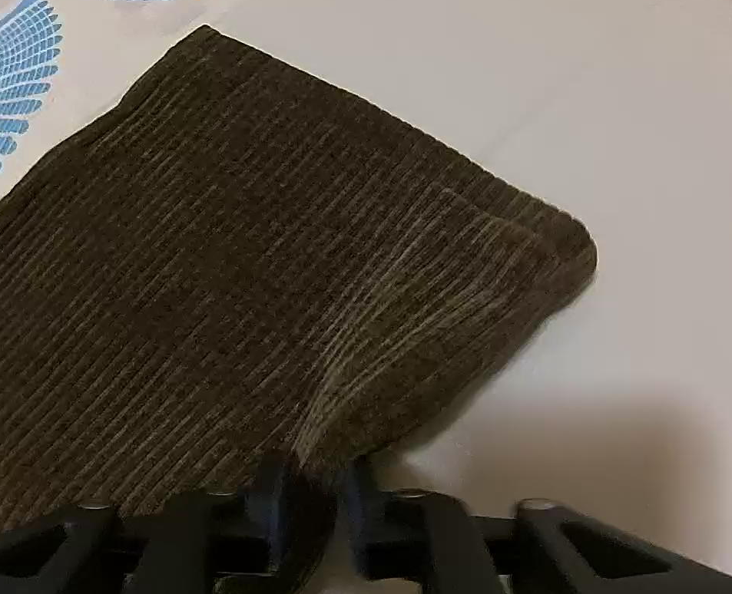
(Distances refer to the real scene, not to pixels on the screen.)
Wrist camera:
Query: I'm wondering how far point (650,191) is from point (651,435). Roughly is fine. Spell it out.
Result: Eleven centimetres.
Query: Point (651,435) or point (97,107): which one is nearer the camera?
Result: Point (651,435).
Query: Estimate depth: point (81,116). Roughly is fine. Spell it out.
Result: Twenty-nine centimetres.
